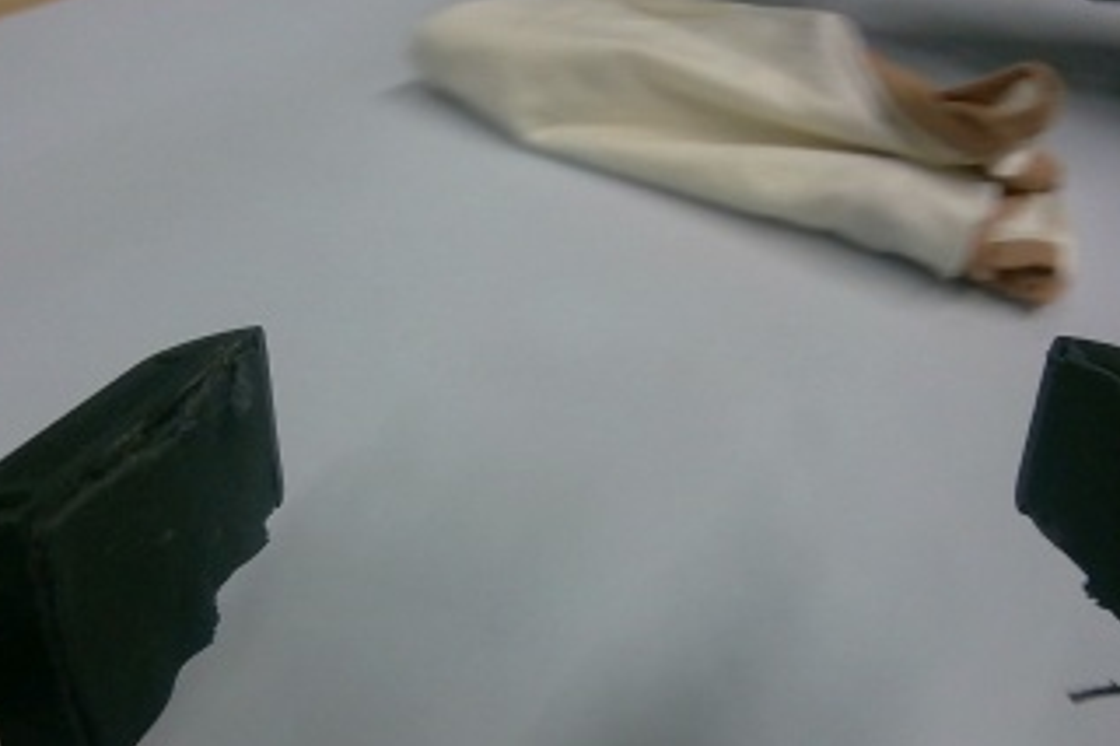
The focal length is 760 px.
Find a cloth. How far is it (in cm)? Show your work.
Position in the image: (747, 124)
Opposite edges: (465, 4), (1055, 191)
Size in the image = sqrt((1055 - 465)^2 + (191 - 4)^2) = 619 px
True size ≈ 22.6 cm
Depth = focal length * true size / size in the image = 760 * 22.6 / 619 = 27.7 cm
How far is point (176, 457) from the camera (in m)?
0.069
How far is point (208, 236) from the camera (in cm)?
23.1
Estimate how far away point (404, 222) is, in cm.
24.1
